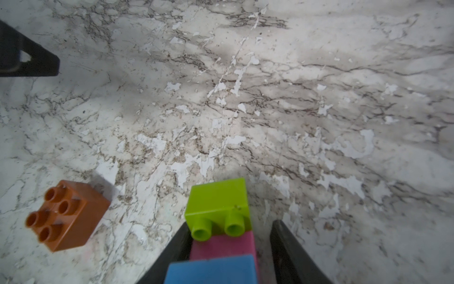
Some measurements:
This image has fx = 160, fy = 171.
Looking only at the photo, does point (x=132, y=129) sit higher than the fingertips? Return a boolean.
True
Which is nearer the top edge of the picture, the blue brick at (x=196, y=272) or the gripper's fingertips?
The gripper's fingertips
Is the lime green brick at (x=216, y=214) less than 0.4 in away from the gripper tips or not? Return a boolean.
False
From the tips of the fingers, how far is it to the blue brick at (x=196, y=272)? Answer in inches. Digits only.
1.5
